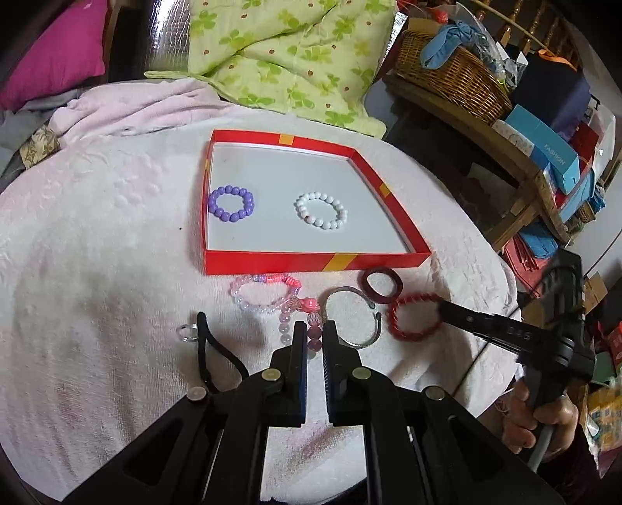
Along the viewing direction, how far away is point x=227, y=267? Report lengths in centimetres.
Its depth is about 19.3 centimetres.
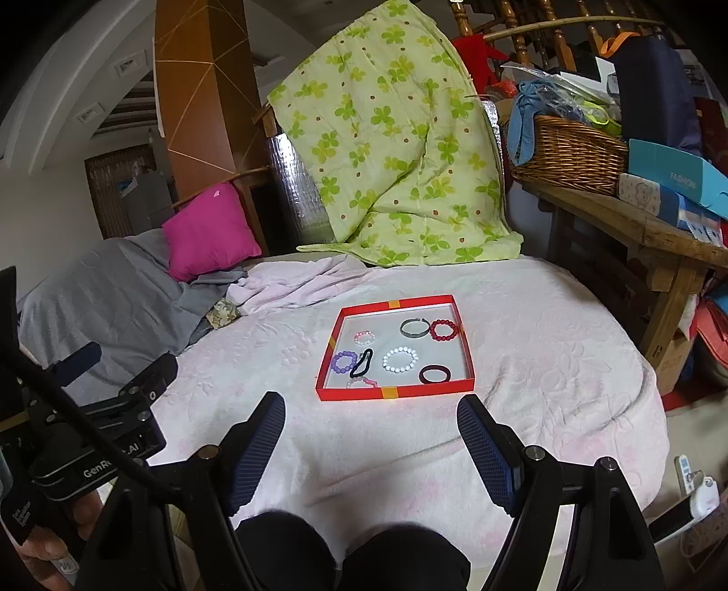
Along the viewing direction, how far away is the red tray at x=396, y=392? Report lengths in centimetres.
Its depth is about 43.5 centimetres.
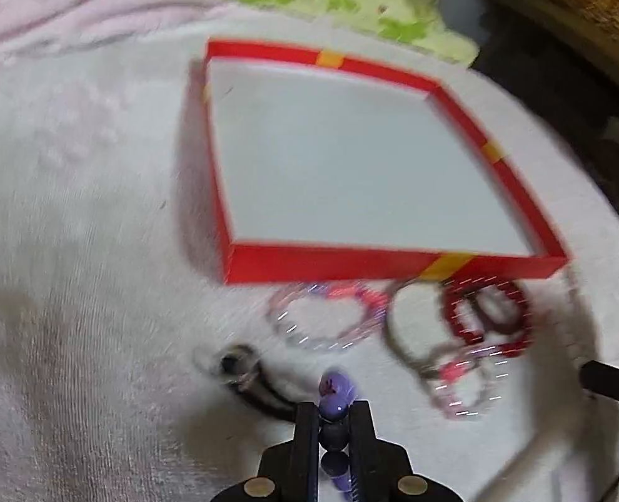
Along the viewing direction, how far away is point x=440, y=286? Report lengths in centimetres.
Its depth is about 22.8 centimetres.
